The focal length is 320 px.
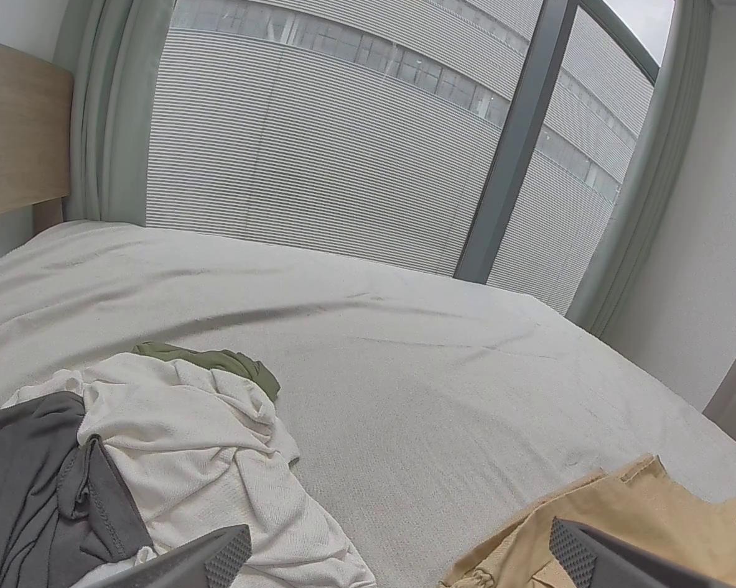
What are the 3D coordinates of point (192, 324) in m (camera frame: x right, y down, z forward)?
(-0.244, 0.035, 0.421)

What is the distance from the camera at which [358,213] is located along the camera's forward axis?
128.1 cm

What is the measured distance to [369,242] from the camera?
1.336 metres

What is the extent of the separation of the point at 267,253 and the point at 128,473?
80.2 centimetres

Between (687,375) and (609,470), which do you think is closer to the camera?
(609,470)

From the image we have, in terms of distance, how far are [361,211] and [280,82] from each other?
553mm

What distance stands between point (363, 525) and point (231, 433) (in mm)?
126

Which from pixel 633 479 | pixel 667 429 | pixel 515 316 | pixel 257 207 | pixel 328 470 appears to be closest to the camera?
pixel 328 470

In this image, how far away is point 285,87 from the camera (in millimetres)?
1052

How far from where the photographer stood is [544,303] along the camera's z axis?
1.473 metres

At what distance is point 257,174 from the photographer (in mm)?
1115

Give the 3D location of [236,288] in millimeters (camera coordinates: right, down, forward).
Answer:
(-246, -16, 593)

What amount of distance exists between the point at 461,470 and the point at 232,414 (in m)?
0.232

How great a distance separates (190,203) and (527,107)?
4.544 feet

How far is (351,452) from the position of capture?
11.28 inches

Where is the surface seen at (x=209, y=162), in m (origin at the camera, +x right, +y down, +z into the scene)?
(-0.536, -0.466, 1.047)

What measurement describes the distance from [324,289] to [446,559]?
591 mm

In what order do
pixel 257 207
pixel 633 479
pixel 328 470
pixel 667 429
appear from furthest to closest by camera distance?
pixel 257 207 → pixel 667 429 → pixel 633 479 → pixel 328 470

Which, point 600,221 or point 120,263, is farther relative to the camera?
point 600,221

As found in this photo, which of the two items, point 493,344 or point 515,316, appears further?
point 515,316

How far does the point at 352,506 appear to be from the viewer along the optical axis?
0.741 ft

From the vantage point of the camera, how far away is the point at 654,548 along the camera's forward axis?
182 mm

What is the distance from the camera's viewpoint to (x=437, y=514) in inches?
9.13
